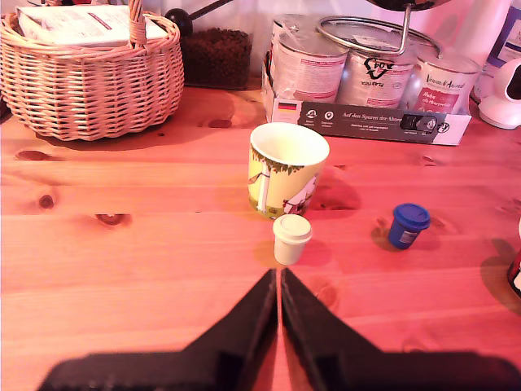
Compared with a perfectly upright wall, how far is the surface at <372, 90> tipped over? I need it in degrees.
1
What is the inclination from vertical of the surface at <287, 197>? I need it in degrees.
1
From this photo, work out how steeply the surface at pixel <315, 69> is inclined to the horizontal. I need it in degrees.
89
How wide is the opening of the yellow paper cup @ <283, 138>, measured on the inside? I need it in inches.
2.9
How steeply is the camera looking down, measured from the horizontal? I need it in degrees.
40
